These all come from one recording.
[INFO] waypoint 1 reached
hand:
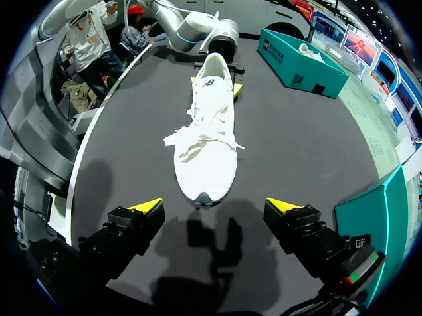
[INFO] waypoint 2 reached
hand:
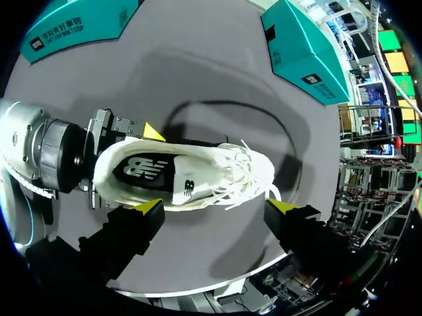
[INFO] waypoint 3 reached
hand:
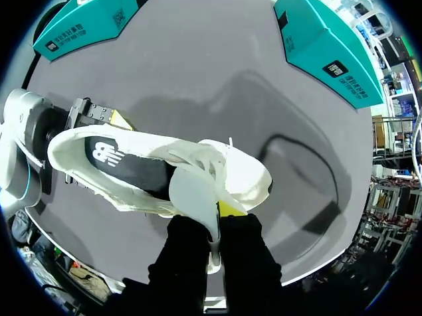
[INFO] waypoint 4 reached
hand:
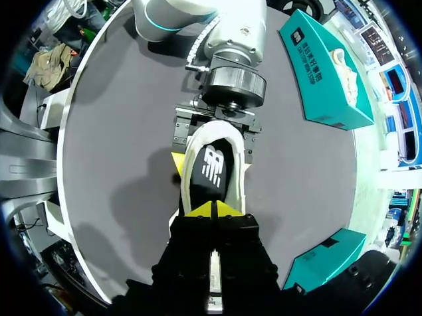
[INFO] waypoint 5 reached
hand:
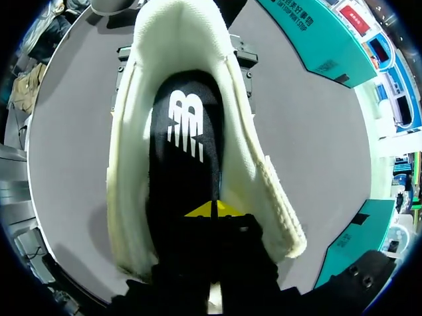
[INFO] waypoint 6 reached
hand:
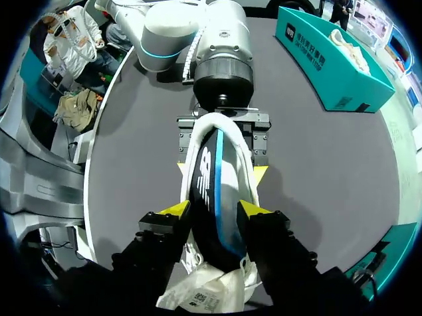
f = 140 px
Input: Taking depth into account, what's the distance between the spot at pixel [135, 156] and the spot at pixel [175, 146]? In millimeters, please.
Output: roughly 94 mm
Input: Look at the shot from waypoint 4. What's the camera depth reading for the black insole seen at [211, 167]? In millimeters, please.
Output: roughly 209 mm
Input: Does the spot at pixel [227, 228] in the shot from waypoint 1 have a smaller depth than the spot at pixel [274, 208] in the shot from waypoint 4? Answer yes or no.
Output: yes
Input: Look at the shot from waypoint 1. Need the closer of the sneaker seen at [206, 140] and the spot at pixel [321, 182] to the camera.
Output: the sneaker seen at [206, 140]
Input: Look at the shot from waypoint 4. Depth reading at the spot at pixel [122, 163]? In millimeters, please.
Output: roughly 229 mm
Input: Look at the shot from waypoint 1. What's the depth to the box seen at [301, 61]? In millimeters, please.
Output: roughly 290 mm
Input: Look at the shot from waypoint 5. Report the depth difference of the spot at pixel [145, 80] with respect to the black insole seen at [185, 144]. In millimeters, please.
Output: roughly -34 mm
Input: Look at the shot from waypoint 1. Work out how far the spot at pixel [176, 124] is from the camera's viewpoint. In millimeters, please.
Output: roughly 303 mm
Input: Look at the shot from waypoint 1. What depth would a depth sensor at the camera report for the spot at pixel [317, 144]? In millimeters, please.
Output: roughly 283 mm
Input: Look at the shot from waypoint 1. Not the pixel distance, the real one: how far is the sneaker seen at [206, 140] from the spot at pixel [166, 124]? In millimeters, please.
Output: roughly 156 mm
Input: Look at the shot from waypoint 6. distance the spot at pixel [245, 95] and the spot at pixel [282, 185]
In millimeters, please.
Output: roughly 157 mm
